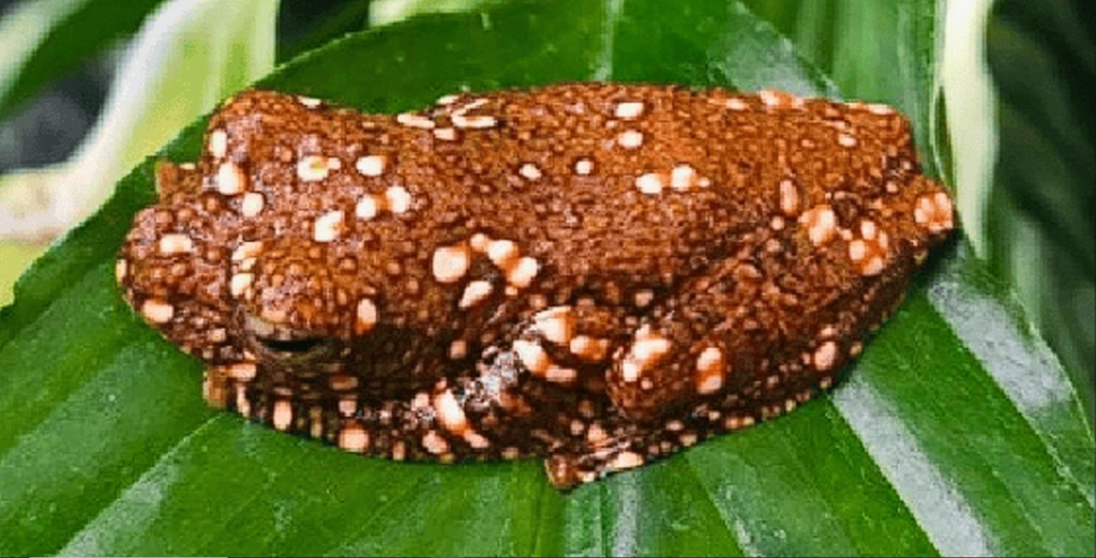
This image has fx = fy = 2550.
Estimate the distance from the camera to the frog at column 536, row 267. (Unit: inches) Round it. 4 inches
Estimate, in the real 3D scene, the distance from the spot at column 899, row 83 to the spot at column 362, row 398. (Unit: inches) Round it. 1 inch
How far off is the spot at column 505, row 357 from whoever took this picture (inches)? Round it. 4 inches
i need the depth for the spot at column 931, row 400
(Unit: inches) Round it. 4 inches
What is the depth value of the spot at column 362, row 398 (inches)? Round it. 4 inches
